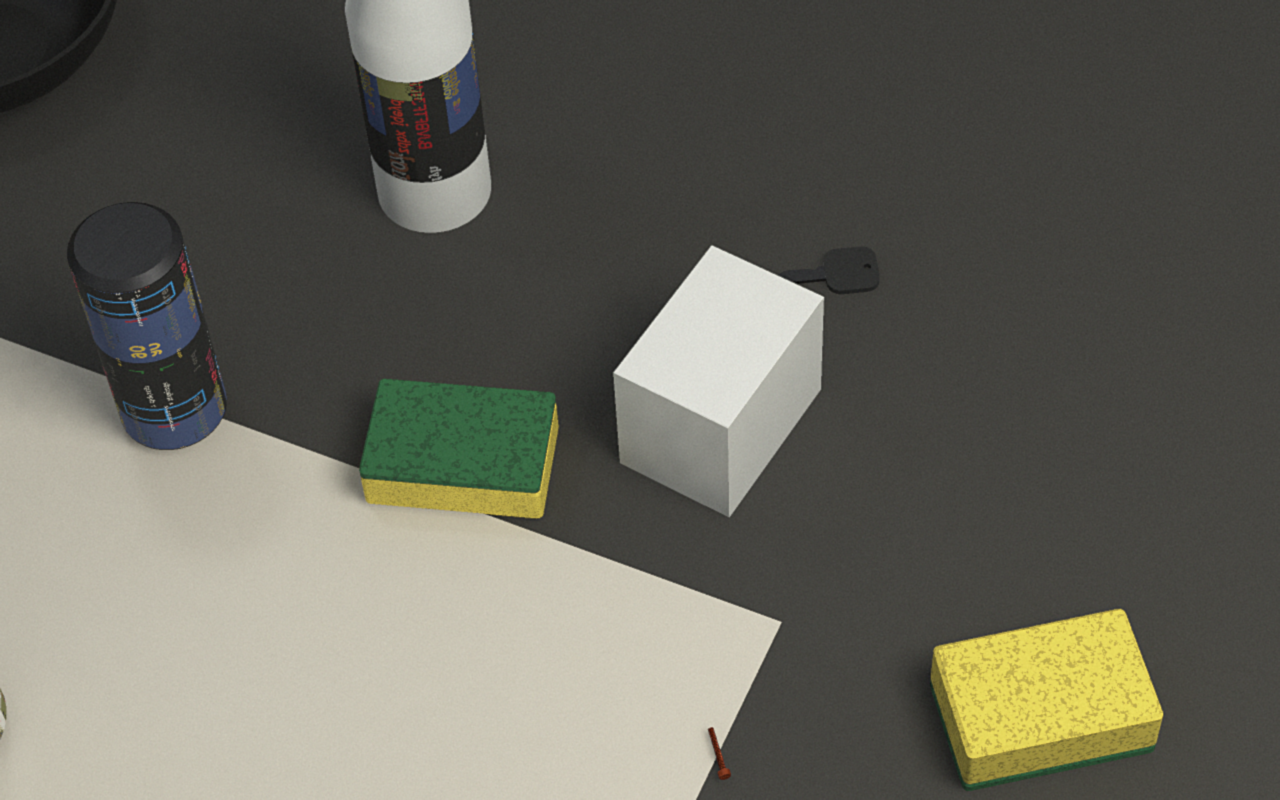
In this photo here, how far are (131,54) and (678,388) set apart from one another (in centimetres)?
42.5

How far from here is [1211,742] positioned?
119.9cm

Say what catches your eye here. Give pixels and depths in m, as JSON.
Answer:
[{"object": "sponge", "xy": [1045, 699], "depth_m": 1.176}, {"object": "can", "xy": [148, 324], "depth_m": 1.227}]

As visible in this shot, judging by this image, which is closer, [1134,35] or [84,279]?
[84,279]

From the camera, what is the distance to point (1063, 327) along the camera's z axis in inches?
52.67

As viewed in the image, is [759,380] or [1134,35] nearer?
[759,380]

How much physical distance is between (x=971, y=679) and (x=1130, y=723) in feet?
0.235

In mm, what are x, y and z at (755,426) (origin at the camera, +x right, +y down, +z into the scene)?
(54, 12, 1253)

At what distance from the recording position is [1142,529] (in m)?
1.266

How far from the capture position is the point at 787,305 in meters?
1.257

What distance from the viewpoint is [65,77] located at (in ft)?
4.647

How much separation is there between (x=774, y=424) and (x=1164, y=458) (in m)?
0.190

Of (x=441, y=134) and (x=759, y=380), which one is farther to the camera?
(x=441, y=134)

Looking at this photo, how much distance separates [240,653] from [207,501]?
8.9 centimetres

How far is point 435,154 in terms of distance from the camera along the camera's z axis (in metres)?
1.340

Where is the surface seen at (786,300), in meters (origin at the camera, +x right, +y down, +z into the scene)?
(0.069, -0.047, 1.259)

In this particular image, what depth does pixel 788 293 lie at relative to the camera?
126.1 cm

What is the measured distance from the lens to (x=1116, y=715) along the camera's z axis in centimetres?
117.0
